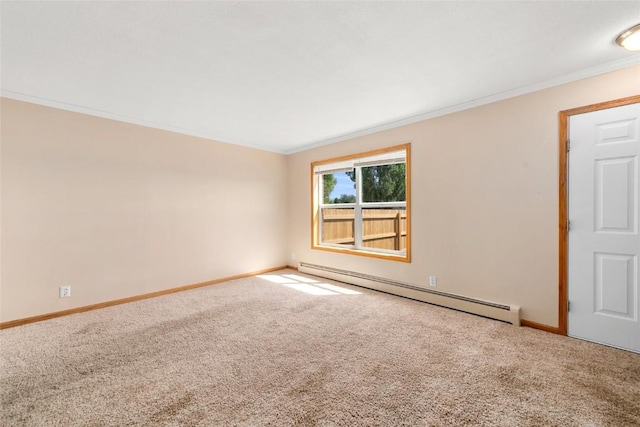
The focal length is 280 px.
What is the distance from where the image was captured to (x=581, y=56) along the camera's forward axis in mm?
2191

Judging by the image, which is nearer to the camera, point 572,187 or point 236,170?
point 572,187

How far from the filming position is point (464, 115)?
317 cm

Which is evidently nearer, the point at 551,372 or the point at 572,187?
the point at 551,372

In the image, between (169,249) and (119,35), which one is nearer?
(119,35)

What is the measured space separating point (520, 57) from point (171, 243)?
4.45m

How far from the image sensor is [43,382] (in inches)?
74.1

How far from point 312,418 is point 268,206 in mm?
3955

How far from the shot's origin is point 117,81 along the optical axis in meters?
2.54

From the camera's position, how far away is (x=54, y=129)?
3.04 meters

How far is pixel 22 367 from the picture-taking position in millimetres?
2070

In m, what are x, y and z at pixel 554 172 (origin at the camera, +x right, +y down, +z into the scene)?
(2.21, -0.39, 2.59)

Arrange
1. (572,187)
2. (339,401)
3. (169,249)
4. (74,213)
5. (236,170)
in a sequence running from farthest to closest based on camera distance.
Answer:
1. (236,170)
2. (169,249)
3. (74,213)
4. (572,187)
5. (339,401)

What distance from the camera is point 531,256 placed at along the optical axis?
8.93ft

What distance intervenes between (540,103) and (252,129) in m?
3.43

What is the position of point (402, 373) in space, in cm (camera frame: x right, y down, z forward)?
(59, 114, 196)

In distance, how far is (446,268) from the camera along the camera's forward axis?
333 centimetres

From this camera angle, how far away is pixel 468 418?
5.05 ft

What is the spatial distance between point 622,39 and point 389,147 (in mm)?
2279

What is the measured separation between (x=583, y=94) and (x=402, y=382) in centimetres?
291

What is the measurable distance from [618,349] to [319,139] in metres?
4.16

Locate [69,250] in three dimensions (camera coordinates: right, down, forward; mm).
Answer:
(-2850, 421, 3129)

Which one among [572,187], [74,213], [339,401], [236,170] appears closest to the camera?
[339,401]
